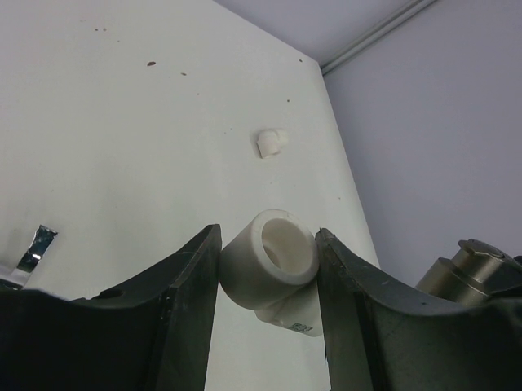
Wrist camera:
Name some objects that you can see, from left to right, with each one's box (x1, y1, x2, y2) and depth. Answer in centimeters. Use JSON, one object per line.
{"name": "black and silver object", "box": [0, 225, 58, 289], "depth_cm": 25.8}
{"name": "small white object", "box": [219, 209, 319, 310], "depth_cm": 14.3}
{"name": "small white object", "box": [255, 280, 323, 336], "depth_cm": 13.7}
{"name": "small white object", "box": [257, 129, 289, 159], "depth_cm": 53.2}

